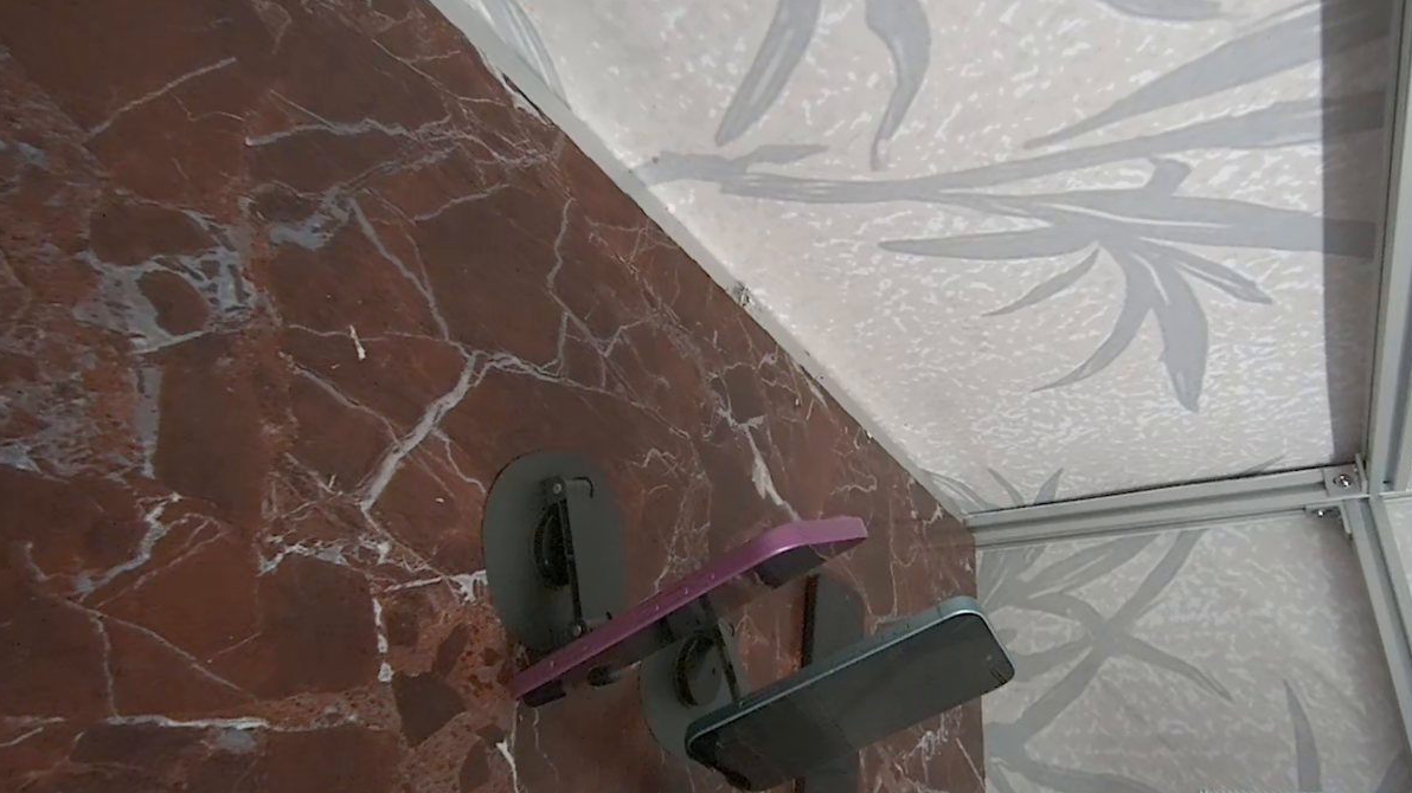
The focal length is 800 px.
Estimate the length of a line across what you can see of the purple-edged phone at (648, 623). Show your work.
Physical span ~ 14.6 cm
Edges: (516, 692), (855, 517)
Span in pixels = sqrt((855 - 516)**2 + (692 - 517)**2) = 382 px
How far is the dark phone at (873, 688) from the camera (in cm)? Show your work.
Physical span ~ 14.7 cm
Edges: (706, 765), (994, 634)
Span in pixels = sqrt((994 - 706)**2 + (765 - 634)**2) = 316 px
Depth = focal length * physical span / span in pixels = 800 * 14.7 / 316 = 37.2 cm
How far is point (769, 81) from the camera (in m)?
0.436
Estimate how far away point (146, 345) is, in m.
0.239
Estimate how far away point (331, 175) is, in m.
0.300
